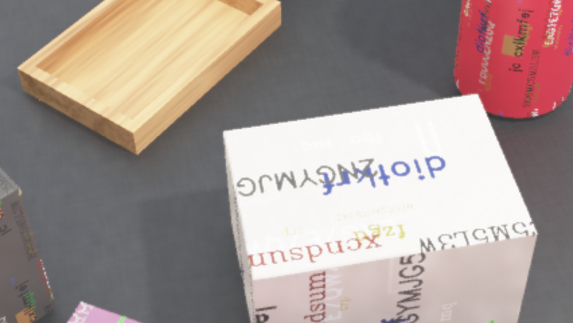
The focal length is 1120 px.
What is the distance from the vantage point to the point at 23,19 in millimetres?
689

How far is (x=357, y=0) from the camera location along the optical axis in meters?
0.693

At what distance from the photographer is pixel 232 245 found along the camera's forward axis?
0.566 meters

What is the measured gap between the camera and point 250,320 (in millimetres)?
532

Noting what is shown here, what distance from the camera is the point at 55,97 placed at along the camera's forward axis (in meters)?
0.627

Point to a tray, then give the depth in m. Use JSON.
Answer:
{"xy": [151, 50], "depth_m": 0.662}
